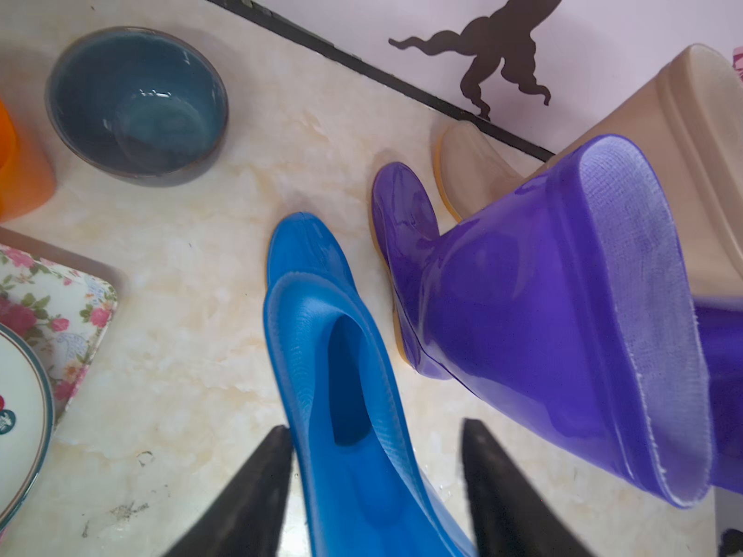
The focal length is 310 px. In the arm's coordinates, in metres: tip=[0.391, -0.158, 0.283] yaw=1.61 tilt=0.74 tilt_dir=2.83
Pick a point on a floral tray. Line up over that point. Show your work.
Floral tray: pixel (51, 302)
Spot straight below the gripper: (299, 369)
Offset right in the picture: about -0.231 m
Offset up in the picture: about 0.063 m
Picture right, in the arm's axes = (cos(yaw), sin(yaw)) = (cos(1.61), sin(1.61)) = (-0.039, 0.999)
Picture up, in the arm's axes = (-sin(yaw), cos(yaw)) = (-0.999, -0.039)
Move = offset right * picture right + offset up * picture up = -0.231 * (-0.039, 0.999) + 0.063 * (-0.999, -0.039) = (-0.054, -0.233) m
Target = tip + move = (0.391, -0.158) + (-0.054, -0.233) = (0.337, -0.391) m
Length of the move = sqrt((-0.054)^2 + (-0.233)^2) = 0.239 m
Lined up before the move (within 0.02 m)? 0.239 >= 0.02, so no
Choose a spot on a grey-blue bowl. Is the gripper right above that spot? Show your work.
Grey-blue bowl: pixel (138, 107)
Spot straight below the gripper: (299, 369)
Offset right in the picture: about -0.177 m
Offset up in the picture: about 0.251 m
Picture right, in the arm's axes = (cos(yaw), sin(yaw)) = (cos(1.61), sin(1.61)) = (-0.039, 0.999)
Picture up, in the arm's axes = (-sin(yaw), cos(yaw)) = (-0.999, -0.039)
Move = offset right * picture right + offset up * picture up = -0.177 * (-0.039, 0.999) + 0.251 * (-0.999, -0.039) = (-0.244, -0.187) m
Target = tip + move = (0.391, -0.158) + (-0.244, -0.187) = (0.147, -0.345) m
Length of the move = sqrt((-0.244)^2 + (-0.187)^2) = 0.307 m
Lined up (within 0.02 m)? 0.307 >= 0.02, so no
